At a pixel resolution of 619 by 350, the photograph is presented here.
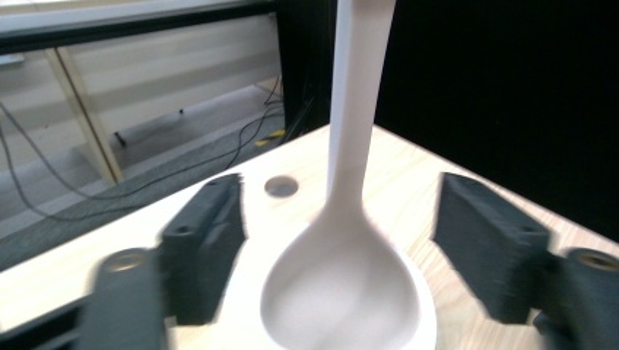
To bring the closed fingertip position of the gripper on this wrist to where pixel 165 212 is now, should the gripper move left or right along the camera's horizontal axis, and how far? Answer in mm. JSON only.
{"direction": "left", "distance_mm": 198}

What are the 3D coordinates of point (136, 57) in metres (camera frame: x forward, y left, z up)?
(1.326, 0.730, 0.497)

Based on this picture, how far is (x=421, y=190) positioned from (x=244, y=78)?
160.8cm

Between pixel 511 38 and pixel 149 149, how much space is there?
1725mm

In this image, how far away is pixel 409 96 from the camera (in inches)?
52.85

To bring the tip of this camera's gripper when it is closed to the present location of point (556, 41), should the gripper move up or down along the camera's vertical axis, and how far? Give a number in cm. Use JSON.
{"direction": "up", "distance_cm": 40.3}

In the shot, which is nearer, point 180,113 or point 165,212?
point 165,212

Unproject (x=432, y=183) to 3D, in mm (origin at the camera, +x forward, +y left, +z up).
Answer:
(484, -188, -12)

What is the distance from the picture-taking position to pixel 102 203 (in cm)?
139.2

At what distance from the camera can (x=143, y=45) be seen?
1330mm

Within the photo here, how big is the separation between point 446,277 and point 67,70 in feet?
4.578

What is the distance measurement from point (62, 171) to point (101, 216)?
1.466ft

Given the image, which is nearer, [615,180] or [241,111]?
[615,180]

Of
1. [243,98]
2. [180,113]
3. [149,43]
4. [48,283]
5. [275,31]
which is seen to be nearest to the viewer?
[48,283]

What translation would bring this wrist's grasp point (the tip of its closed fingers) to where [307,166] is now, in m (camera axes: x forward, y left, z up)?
(0.393, 0.013, 0.021)

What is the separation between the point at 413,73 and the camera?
4.185ft

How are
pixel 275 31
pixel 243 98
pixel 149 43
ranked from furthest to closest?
pixel 243 98 > pixel 275 31 > pixel 149 43

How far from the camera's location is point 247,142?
1.861 metres

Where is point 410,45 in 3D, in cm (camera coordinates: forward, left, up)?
(122.9, -39.4, 50.5)

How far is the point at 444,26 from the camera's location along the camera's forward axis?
1.113m

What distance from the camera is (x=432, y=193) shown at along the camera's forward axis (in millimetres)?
464

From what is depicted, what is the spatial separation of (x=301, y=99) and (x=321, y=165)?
3.818 ft

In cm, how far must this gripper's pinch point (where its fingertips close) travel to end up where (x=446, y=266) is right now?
30.9

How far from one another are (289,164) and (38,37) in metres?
0.720

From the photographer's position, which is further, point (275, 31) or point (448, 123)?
point (275, 31)

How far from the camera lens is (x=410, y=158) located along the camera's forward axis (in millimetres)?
532

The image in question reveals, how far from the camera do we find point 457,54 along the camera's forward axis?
1129mm
